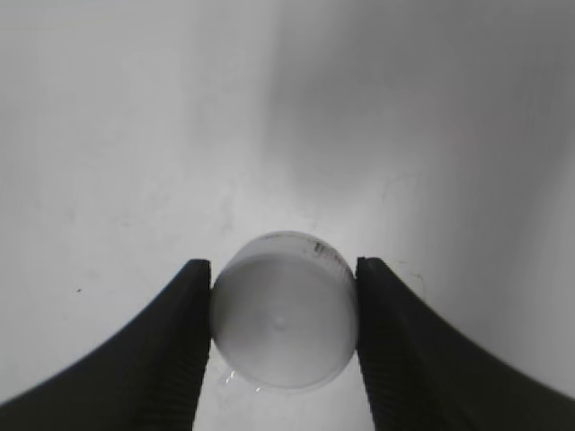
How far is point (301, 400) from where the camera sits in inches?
8.01

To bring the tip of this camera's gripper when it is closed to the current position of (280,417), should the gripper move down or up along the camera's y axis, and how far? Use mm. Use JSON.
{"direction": "down", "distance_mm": 77}

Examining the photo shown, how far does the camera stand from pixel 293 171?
17.2cm

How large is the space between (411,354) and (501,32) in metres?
0.119

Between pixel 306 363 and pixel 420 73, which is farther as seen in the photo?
pixel 420 73

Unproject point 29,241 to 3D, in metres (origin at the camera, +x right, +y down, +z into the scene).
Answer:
(-0.117, 0.019, 0.200)

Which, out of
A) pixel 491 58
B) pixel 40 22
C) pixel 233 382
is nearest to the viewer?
pixel 491 58

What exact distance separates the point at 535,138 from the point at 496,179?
0.018 meters

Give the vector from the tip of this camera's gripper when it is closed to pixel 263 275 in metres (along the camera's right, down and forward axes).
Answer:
(-0.005, -0.007, -0.015)

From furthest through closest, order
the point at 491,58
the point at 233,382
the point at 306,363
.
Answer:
the point at 233,382, the point at 491,58, the point at 306,363

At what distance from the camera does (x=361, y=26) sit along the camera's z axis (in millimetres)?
153

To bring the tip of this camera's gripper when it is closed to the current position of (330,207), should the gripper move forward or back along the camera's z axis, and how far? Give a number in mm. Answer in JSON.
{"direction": "forward", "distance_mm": 53}

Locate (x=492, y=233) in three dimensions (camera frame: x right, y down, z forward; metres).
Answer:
(0.077, 0.013, 0.167)

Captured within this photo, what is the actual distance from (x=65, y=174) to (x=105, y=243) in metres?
0.034

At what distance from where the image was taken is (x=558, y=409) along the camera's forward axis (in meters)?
0.058

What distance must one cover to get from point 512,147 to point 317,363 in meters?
0.105

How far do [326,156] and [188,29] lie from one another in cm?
6.9

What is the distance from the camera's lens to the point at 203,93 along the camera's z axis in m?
0.169

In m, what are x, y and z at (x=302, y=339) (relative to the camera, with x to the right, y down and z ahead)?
(0.003, 0.034, 0.107)

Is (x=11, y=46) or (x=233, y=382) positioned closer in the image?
(x=11, y=46)

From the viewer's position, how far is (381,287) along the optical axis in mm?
98

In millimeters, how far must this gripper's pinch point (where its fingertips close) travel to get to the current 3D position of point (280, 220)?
60

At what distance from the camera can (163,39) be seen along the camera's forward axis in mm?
165

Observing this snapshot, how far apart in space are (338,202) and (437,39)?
0.068 m

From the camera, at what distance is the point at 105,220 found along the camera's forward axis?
191 millimetres

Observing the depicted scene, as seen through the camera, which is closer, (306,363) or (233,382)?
(306,363)

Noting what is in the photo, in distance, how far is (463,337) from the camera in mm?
81
